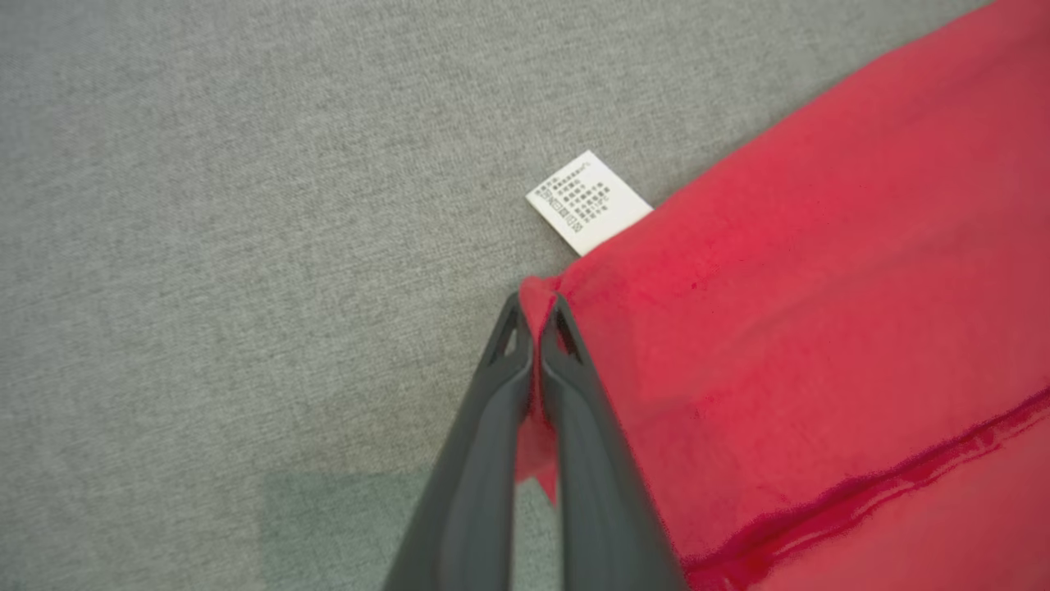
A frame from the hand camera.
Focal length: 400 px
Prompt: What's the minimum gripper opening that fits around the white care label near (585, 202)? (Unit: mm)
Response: 27 mm

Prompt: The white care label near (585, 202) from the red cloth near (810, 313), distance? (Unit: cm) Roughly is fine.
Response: 9 cm

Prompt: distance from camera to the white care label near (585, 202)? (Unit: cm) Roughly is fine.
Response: 13 cm

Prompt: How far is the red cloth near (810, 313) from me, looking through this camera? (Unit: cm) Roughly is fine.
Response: 13 cm

